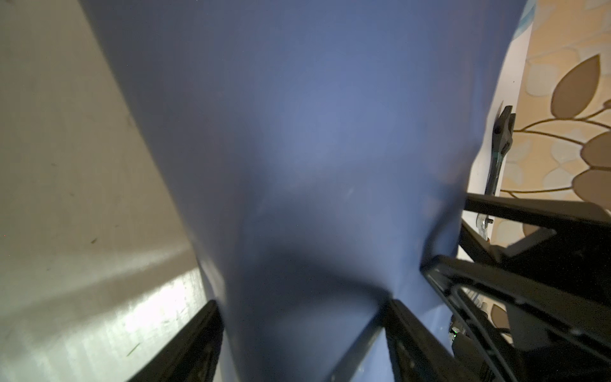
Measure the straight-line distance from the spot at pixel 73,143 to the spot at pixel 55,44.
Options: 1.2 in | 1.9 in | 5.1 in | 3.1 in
1.2 in
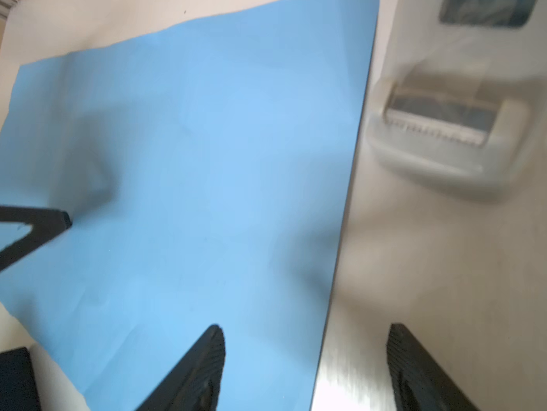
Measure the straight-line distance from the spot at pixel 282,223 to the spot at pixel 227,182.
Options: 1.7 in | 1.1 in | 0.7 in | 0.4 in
1.7 in
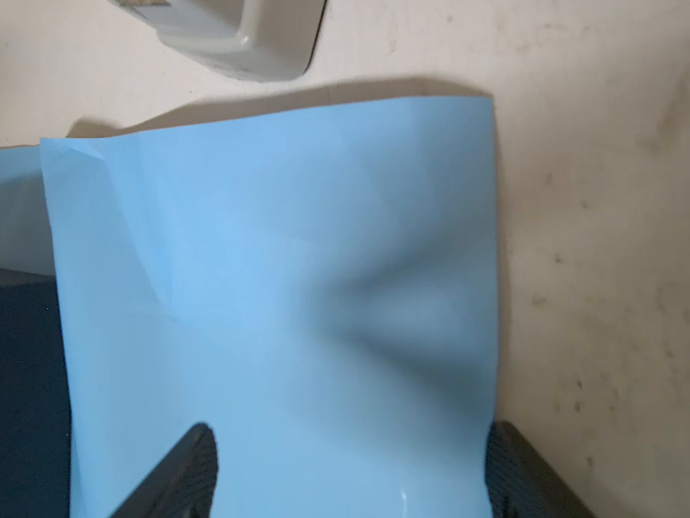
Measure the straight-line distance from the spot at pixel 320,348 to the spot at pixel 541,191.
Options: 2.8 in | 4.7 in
2.8 in
